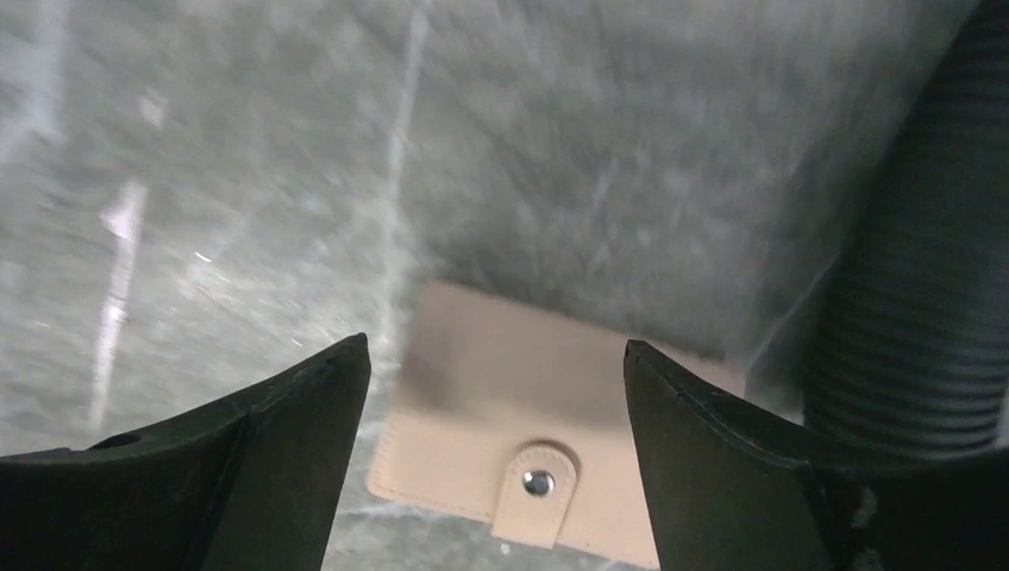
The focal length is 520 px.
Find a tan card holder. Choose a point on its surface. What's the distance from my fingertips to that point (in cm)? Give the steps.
Where the fingertips would meet: at (493, 348), depth ≈ 14.9 cm
Tan card holder: at (506, 451), depth ≈ 16.4 cm
Forward = object depth − fingertip depth = 16.4 − 14.9 = 1.5 cm
Right of the fingertips ≈ 0.3 cm
Down from the fingertips ≈ 3.5 cm
Straight-line distance = √(forward² + right² + down²) = √(1.5² + 0.3² + 3.5²) = 3.8 cm
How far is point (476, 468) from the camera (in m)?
0.166
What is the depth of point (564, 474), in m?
0.164
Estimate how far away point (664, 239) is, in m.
0.164
